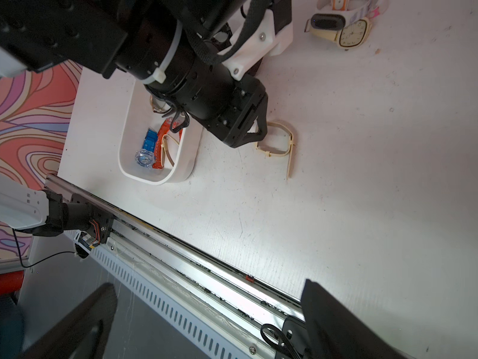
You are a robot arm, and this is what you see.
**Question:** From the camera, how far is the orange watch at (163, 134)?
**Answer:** ~41.8cm

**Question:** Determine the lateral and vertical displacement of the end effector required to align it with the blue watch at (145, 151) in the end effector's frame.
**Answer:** 13.6cm left; 4.5cm down

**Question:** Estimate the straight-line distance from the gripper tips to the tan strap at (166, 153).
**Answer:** ~34.2cm

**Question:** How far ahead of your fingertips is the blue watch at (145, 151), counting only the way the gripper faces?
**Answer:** ~31.4cm

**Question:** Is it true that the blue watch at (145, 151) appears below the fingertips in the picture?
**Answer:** no

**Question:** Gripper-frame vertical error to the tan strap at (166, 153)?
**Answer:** 5.1cm down

